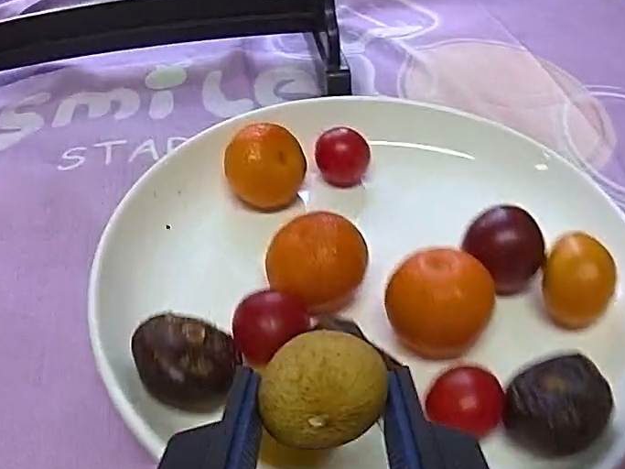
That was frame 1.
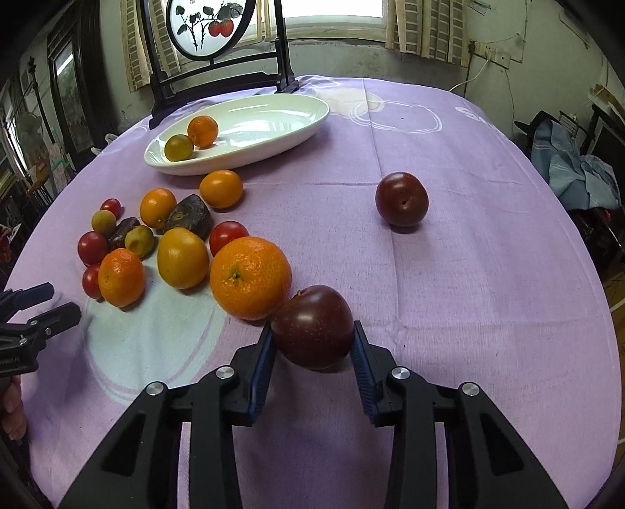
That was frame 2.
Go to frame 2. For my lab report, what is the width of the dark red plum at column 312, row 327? about 0.037m
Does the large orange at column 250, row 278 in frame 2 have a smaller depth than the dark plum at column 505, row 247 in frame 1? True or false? true
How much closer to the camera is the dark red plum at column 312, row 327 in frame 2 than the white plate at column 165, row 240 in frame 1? 0.172m
